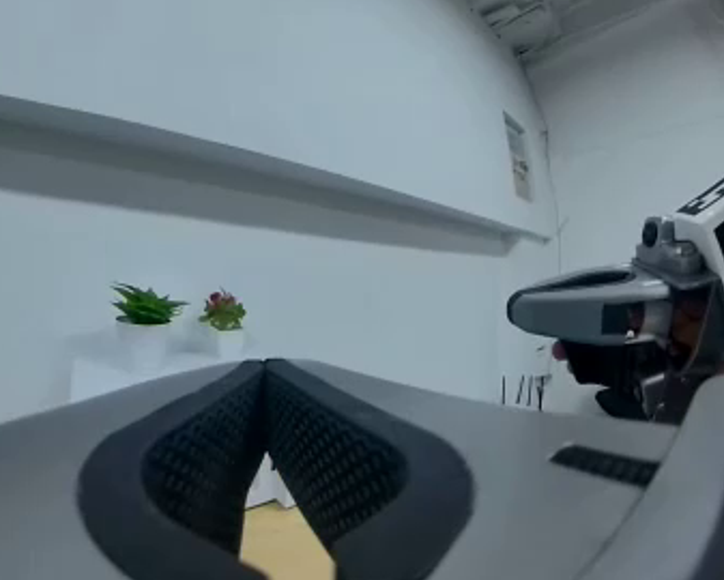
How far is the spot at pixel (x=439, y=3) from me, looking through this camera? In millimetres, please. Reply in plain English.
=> Roughly 1477 mm from the viewpoint.
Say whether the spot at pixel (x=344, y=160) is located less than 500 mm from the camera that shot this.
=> No
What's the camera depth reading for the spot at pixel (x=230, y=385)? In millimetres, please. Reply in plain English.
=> Close to 98 mm.
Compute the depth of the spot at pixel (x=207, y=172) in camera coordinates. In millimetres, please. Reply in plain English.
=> 744 mm or so.
